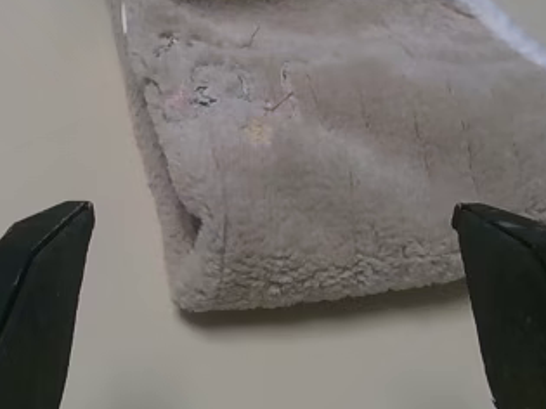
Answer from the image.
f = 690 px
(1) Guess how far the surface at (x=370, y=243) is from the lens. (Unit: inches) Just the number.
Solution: 7
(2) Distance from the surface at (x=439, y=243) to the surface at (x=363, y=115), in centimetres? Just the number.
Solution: 4
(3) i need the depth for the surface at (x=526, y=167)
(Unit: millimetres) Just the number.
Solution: 204
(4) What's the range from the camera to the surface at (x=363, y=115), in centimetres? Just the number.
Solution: 20
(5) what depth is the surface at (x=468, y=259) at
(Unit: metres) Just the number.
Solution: 0.12
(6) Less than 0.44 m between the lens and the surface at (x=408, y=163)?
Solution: Yep
